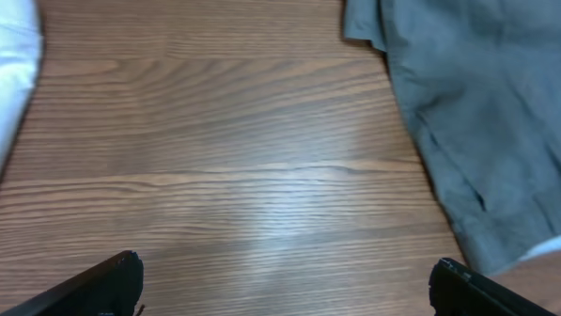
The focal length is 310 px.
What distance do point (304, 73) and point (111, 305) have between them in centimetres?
30.4

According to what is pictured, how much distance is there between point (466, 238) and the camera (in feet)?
1.037

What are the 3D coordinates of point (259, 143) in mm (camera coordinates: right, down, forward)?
(-21, -15, 317)

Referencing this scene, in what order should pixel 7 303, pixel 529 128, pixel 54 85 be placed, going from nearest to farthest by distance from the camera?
pixel 7 303 → pixel 54 85 → pixel 529 128

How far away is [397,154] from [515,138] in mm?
156

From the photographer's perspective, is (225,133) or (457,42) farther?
(457,42)

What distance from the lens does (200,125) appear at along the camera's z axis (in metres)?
0.315

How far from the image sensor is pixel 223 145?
1.025ft

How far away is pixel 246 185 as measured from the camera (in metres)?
0.305

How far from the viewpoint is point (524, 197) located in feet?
1.104

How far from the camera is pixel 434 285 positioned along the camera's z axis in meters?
0.092

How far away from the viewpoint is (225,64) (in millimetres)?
336

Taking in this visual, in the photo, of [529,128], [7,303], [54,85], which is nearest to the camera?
[7,303]

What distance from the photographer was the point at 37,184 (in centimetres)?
28.3

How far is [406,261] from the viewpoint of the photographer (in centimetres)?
30.3

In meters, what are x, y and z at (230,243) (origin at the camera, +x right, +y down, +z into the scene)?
(-0.047, 0.081, 0.289)

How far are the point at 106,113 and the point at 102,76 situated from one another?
41 millimetres

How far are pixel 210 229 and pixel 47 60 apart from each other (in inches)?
9.44

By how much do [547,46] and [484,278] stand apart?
1.516 ft

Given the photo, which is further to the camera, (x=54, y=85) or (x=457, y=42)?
(x=457, y=42)

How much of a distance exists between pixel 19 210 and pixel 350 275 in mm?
310

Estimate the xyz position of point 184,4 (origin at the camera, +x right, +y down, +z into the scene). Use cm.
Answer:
(-10.8, -17.4, 34.9)

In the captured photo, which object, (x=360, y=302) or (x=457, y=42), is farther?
(x=457, y=42)
